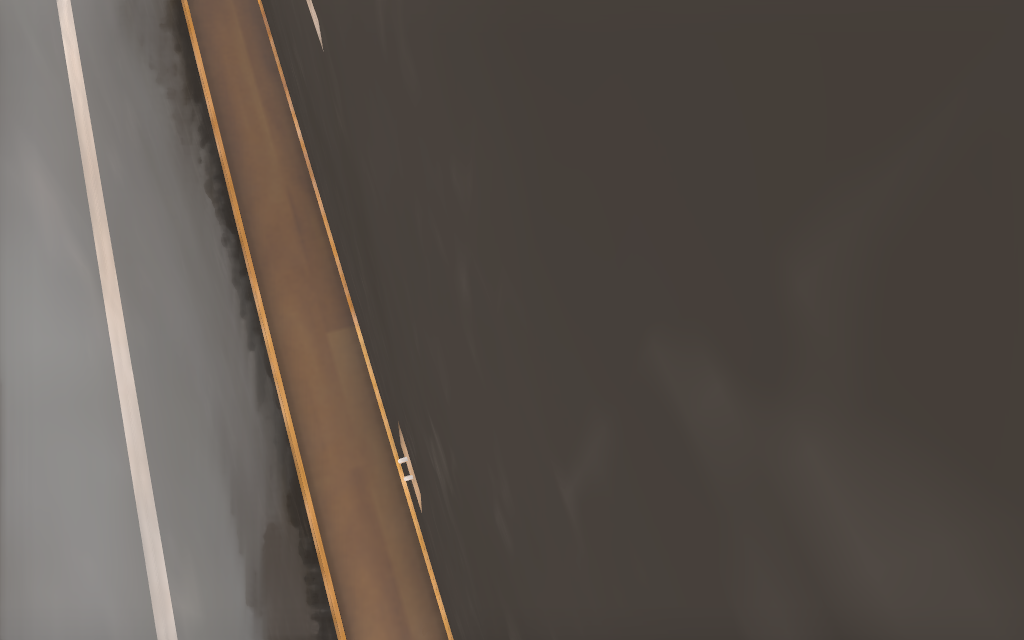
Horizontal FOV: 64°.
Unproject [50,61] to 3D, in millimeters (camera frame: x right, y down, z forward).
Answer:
(-187, -105, 332)

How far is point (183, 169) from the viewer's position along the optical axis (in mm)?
688

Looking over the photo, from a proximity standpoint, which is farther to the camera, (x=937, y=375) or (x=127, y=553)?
(x=127, y=553)

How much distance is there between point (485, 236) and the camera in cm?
20.6

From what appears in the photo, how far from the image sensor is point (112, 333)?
0.310 metres

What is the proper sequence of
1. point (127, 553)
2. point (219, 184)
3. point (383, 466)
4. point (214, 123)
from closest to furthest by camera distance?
point (127, 553) → point (219, 184) → point (383, 466) → point (214, 123)

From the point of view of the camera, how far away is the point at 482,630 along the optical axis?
52.2cm

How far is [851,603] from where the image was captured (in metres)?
0.086

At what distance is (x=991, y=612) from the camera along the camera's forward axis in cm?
6.6

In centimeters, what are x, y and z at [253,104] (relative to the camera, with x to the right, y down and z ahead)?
(-43.7, -36.4, 138.1)

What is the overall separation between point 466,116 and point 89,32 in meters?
0.342

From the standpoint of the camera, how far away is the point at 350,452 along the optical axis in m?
1.126

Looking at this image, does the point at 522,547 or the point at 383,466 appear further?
the point at 383,466

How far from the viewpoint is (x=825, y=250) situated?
0.074 metres

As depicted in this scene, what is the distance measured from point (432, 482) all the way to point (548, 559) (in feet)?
1.174

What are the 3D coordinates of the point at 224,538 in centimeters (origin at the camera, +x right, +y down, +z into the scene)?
(-14.6, 11.1, 41.6)

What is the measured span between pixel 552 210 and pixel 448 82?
0.068 metres

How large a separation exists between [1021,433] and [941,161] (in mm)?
20

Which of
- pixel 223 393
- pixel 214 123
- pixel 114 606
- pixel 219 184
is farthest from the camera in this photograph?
pixel 214 123

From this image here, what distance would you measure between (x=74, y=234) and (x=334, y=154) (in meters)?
0.367

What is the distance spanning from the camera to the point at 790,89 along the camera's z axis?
0.237 feet

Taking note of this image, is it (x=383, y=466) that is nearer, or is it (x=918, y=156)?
(x=918, y=156)

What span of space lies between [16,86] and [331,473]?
88.8 cm
